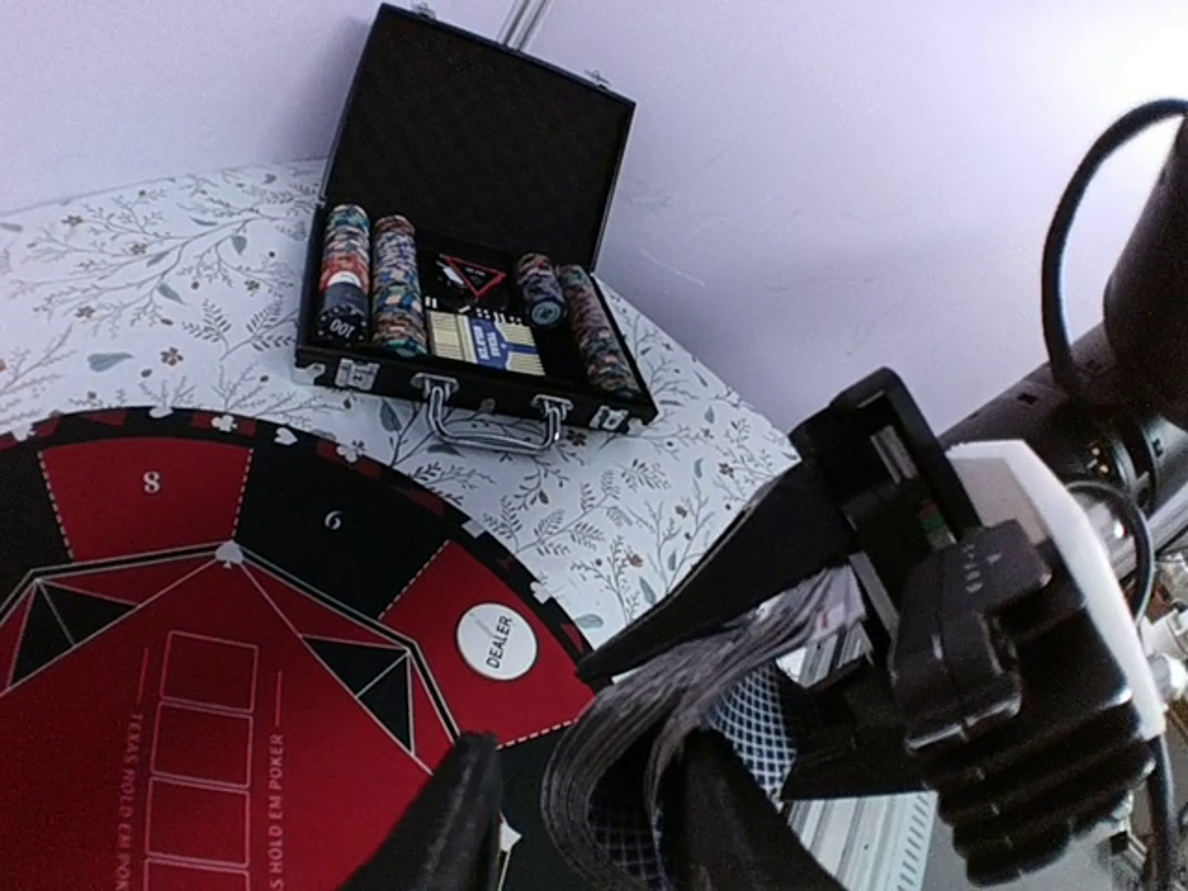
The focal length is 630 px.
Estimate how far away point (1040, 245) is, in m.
0.518
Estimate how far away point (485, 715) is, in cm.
30.8
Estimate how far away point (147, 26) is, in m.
0.349
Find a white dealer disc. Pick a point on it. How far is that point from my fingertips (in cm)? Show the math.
Where the fingertips would meet: pixel (590, 758), depth ≈ 9.4 cm
White dealer disc: pixel (496, 641), depth ≈ 34.3 cm
Ahead = object depth - fingertip depth = 34.3 - 9.4 = 24.9 cm
Right of the fingertips ≈ -5.2 cm
Down from the fingertips ≈ 6.3 cm
Total distance = √(ahead² + right² + down²) = √(24.9² + (-5.2)² + 6.3²) = 26.2 cm
